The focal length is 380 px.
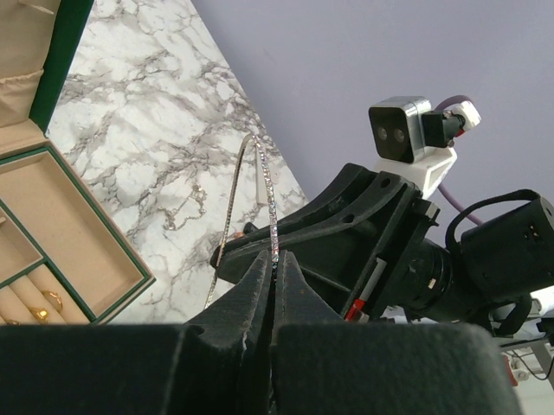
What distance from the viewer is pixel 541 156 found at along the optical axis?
655 millimetres

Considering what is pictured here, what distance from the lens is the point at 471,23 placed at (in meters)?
0.633

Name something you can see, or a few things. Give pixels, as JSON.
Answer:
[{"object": "necklace", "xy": [268, 185]}]

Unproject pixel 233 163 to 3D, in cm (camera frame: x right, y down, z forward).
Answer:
(-7.6, -7.7, 67.0)

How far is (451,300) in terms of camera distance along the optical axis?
0.253m

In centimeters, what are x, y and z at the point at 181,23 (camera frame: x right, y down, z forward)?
(-18.2, -35.3, 72.8)

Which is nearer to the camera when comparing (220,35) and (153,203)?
(153,203)

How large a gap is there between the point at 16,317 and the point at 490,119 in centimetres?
74.4

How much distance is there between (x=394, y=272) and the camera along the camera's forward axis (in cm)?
22.0

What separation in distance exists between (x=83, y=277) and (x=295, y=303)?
31.8 centimetres

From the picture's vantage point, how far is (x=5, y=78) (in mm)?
296

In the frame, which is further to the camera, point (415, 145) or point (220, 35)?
point (220, 35)

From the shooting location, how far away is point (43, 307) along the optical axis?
298mm

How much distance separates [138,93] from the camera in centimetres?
55.8

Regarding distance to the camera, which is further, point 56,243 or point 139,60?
point 139,60

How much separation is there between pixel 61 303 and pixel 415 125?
302mm

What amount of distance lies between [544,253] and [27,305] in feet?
1.201

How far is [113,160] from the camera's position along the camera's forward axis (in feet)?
1.566
